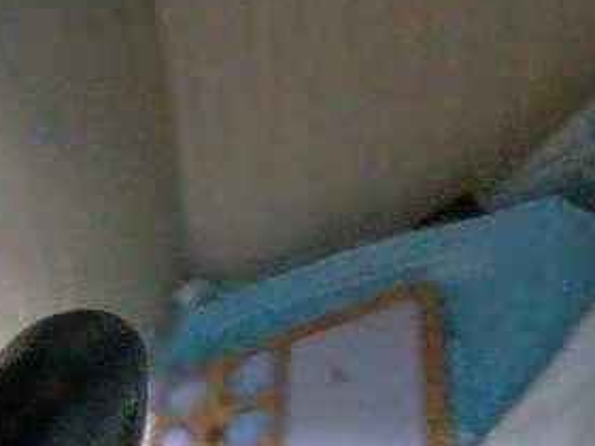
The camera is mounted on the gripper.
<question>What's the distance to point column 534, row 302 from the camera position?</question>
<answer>44.1 cm</answer>
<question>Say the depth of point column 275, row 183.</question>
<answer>56.2 cm</answer>
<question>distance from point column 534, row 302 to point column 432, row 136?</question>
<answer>12.6 cm</answer>
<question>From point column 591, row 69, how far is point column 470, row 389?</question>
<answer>18.6 cm</answer>
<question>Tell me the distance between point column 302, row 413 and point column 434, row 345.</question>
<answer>8.4 cm</answer>
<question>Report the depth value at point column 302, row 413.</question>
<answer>48.0 cm</answer>
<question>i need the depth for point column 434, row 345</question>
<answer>46.0 cm</answer>
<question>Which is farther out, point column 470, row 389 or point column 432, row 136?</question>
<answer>Point column 432, row 136</answer>
